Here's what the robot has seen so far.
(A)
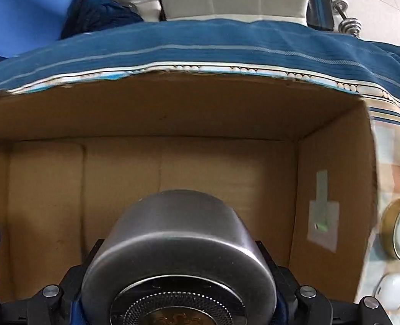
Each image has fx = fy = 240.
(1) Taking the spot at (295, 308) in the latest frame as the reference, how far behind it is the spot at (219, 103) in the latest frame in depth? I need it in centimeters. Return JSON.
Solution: {"result_cm": 6}
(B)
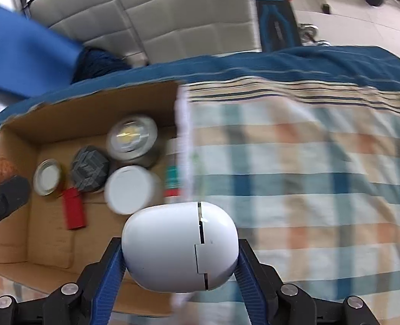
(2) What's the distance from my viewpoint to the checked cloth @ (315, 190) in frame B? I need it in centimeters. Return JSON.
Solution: {"result_cm": 28}
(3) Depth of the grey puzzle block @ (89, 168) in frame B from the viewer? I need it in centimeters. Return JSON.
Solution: {"result_cm": 32}
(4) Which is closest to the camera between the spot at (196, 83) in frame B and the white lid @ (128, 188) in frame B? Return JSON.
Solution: {"result": "white lid @ (128, 188) in frame B"}
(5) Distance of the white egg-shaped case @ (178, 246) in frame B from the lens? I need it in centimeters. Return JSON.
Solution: {"result_cm": 9}
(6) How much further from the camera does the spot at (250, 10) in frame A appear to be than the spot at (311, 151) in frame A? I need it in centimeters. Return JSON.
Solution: {"result_cm": 37}
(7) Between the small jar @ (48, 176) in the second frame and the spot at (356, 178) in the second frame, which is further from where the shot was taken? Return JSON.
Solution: {"result": "small jar @ (48, 176) in the second frame"}
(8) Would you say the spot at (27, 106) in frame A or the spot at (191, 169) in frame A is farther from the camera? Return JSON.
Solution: {"result": "spot at (191, 169) in frame A"}
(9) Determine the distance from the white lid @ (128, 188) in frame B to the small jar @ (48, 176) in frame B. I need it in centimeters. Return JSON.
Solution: {"result_cm": 17}
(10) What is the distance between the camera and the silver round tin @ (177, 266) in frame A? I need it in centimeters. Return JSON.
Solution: {"result_cm": 7}
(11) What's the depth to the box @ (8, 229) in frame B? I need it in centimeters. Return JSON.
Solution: {"result_cm": 29}
